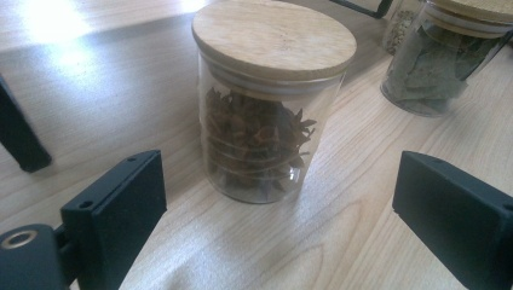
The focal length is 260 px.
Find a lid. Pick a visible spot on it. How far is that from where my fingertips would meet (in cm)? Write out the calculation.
Where the fingertips would meet: at (280, 160), depth ~ 11.2 cm
Lid: at (271, 39), depth ~ 10.0 cm
Ahead = object depth - fingertip depth = 10.0 - 11.2 = -1.2 cm
Right of the fingertips ~ -0.4 cm
Down from the fingertips ~ -4.7 cm
Straight-line distance = sqrt(ahead**2 + right**2 + down**2) = sqrt((-1.2)**2 + (-0.4)**2 + (-4.7)**2) = 4.9 cm
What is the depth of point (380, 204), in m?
0.16
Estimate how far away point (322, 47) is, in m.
0.10
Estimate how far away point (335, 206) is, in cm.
15.2
